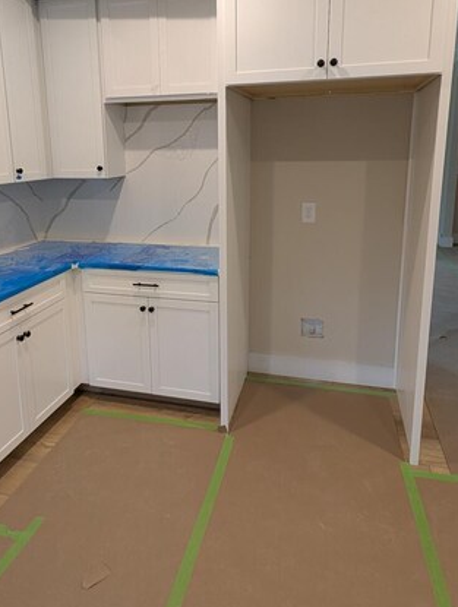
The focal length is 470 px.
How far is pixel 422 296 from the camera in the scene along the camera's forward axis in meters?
2.23

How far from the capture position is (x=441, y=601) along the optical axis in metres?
1.83

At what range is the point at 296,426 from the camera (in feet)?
9.11

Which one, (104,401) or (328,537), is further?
(104,401)

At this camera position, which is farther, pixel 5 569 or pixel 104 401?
pixel 104 401

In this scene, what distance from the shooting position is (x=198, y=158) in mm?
2815

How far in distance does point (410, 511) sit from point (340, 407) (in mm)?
802

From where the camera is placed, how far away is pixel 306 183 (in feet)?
9.42

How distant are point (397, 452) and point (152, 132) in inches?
90.6

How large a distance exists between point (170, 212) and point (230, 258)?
0.73 m

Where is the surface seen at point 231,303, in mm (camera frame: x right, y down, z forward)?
(6, -31, 2558)

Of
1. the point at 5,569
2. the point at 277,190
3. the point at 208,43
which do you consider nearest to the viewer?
the point at 5,569

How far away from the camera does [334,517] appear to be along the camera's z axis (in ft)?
7.17

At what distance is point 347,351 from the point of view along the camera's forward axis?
10.4 feet

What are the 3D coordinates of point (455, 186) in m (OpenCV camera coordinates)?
(3.48, -1.89, 7.22)

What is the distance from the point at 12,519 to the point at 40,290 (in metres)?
1.05

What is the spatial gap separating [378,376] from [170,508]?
162cm

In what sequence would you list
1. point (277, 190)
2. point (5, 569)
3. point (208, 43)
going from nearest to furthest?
point (5, 569) → point (208, 43) → point (277, 190)

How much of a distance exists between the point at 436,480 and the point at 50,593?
1.75 metres

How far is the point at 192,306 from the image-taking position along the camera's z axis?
8.47 ft

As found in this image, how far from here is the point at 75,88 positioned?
2611 mm

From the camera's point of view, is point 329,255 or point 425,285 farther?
point 329,255

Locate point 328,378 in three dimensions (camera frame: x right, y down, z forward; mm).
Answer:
(649, 452, 3245)
